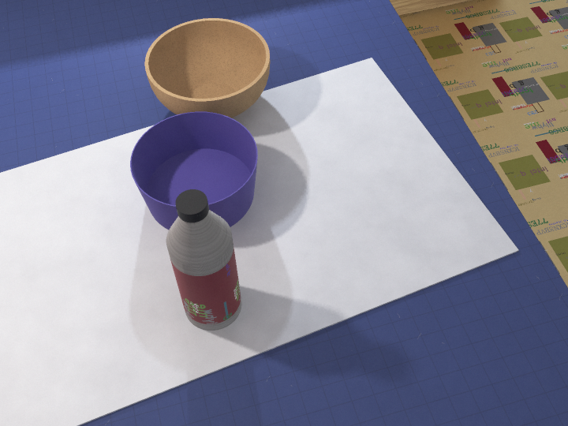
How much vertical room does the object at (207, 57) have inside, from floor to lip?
77 mm

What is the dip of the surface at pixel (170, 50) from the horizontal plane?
77°

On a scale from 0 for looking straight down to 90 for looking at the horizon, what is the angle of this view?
37°

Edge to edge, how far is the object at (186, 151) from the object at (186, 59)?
9 mm

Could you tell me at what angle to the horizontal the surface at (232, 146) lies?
83°

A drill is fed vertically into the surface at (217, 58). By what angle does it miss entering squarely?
47°

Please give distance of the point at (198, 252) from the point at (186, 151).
297 mm

